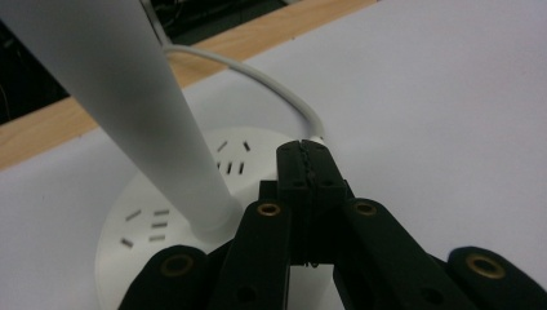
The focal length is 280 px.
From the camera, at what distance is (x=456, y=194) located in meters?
0.152

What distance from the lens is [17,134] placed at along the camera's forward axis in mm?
258

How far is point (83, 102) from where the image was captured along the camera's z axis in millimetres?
63

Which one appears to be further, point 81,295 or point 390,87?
point 390,87

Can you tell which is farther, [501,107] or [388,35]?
[388,35]

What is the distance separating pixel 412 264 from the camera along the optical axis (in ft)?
0.178

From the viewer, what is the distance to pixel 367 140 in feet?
0.597

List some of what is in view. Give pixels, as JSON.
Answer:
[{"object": "white cord", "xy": [270, 83]}]

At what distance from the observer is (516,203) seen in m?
0.145

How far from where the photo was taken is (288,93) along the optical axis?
0.216m

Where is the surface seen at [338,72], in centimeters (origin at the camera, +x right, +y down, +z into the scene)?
(5.2, -6.6, 22.6)

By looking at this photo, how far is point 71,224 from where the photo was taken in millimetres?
173

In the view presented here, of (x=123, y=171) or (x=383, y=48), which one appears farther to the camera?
(x=383, y=48)

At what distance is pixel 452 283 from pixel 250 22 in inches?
13.23

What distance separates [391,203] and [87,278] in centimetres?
17.0

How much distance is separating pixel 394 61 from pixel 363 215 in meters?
0.195

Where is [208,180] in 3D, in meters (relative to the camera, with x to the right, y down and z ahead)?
(-0.023, 0.009, 0.100)

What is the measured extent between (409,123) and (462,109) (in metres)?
0.038
